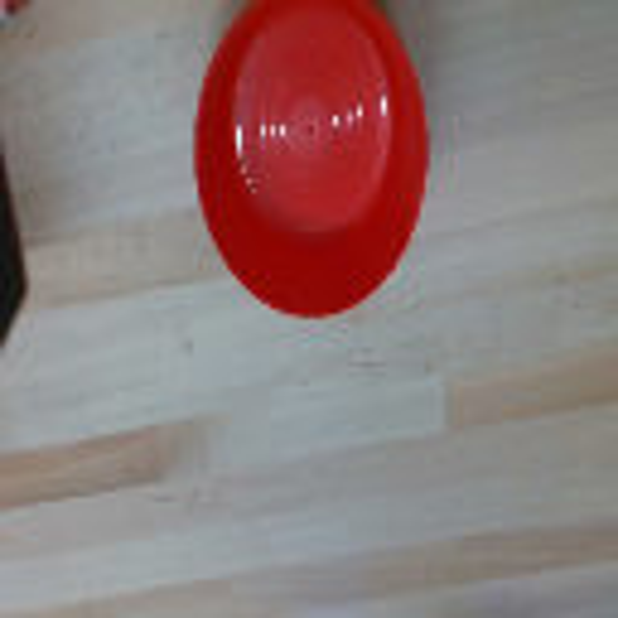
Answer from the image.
Looking at point x=403, y=567 and point x=171, y=65, what sits nearer the lens is point x=171, y=65.
The z-distance from the camera to point x=229, y=572 is eighteen inches.
From the lens, point x=591, y=533 is about seventeen inches away.
The segment joining point x=591, y=533 and point x=36, y=475 has a length of sixteen inches.
The vector from point x=229, y=572 to point x=499, y=345 has a length of nine inches.
